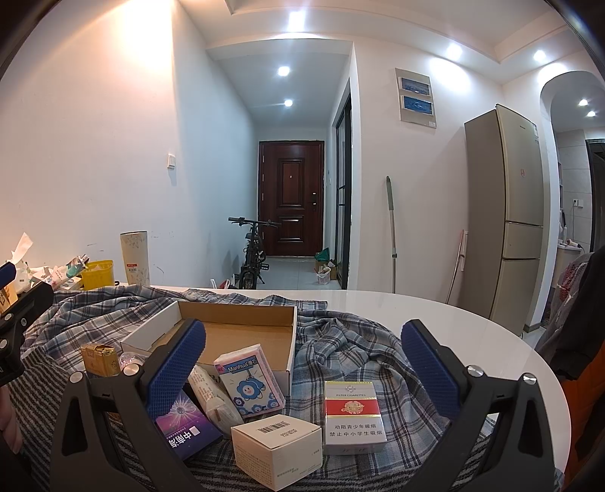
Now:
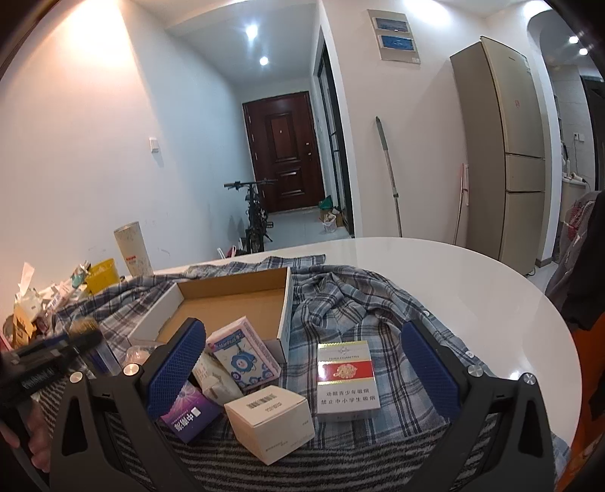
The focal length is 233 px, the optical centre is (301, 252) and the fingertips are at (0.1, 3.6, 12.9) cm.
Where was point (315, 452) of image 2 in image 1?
[323, 481]
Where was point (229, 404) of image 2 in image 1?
[237, 428]
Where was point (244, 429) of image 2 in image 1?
[255, 453]
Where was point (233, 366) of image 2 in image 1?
[238, 391]
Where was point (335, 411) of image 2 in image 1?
[343, 443]
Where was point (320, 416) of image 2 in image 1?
[327, 448]
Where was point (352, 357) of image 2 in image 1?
[359, 395]
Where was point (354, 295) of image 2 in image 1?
[357, 341]
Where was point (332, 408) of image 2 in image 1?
[340, 440]
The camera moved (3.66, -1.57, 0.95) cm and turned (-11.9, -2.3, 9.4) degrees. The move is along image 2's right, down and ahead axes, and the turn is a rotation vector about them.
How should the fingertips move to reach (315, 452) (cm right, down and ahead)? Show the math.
In image 1: (323, 481)
Lens distortion: too large to triangulate
Estimated depth ≈ 13.5 cm
Right of the camera ≈ 1.2 cm
Down from the camera ≈ 15.9 cm
From the fingertips = (right, down, depth) − fingertips = (1.2, 15.9, 13.5) − (0.1, 3.6, 12.9) = (1.1, 12.3, 0.6) cm
If I closed now, would that point be between the fingertips? no
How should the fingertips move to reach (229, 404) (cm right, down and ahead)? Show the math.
In image 1: (237, 428)
Lens distortion: too large to triangulate
Estimated depth ≈ 15.7 cm
Right of the camera ≈ -5.9 cm
Down from the camera ≈ 12.6 cm
From the fingertips = (right, down, depth) − fingertips = (-5.9, 12.6, 15.7) − (0.1, 3.6, 12.9) = (-6.0, 9.0, 2.8) cm
If I closed now, would that point be between the fingertips? no
